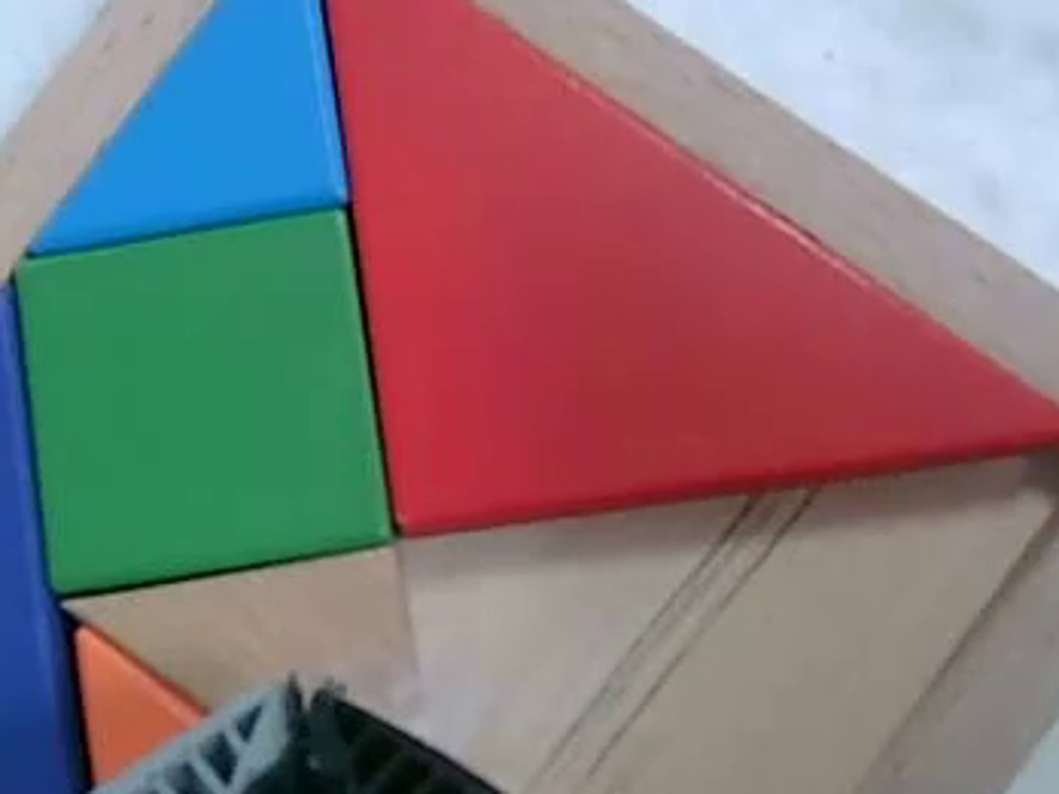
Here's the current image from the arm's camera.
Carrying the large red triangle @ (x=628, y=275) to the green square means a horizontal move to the left in the frame.
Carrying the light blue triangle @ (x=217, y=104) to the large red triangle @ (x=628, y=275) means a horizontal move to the right in the frame.
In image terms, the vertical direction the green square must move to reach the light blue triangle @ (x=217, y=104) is up.
